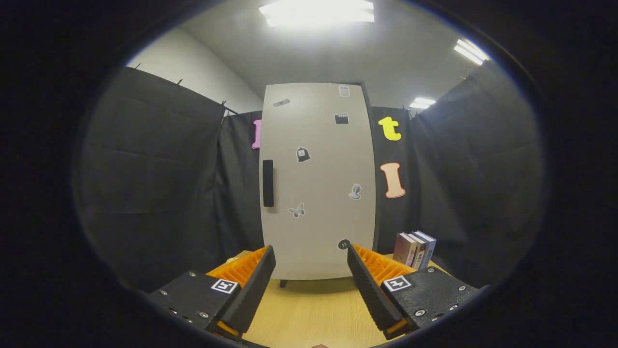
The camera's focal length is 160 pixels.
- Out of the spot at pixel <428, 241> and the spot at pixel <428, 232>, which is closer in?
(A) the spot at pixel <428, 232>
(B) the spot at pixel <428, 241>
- B
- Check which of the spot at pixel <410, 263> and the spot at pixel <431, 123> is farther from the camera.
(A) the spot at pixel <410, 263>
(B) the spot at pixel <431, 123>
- B
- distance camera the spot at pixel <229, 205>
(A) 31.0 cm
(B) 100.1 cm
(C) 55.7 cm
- B
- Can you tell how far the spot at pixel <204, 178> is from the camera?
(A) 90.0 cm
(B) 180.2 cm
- A
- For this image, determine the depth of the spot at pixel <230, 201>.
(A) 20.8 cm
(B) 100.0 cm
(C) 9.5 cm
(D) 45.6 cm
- B
